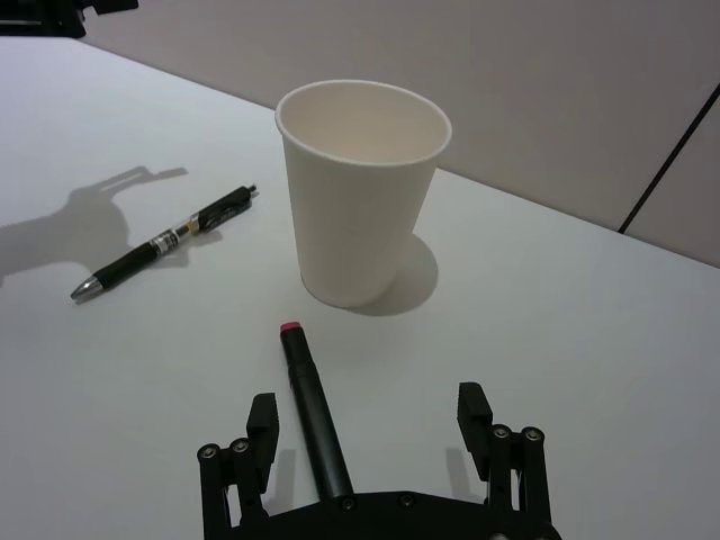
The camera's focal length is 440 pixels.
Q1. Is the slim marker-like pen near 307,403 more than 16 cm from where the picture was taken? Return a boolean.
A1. True

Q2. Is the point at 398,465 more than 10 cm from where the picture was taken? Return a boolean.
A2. True

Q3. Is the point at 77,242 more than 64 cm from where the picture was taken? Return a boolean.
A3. False

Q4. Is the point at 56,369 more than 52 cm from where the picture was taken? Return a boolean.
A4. False

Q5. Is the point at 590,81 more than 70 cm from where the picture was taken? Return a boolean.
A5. False

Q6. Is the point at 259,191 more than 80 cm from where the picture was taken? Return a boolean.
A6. False

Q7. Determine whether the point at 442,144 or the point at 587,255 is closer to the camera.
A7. The point at 442,144 is in front.

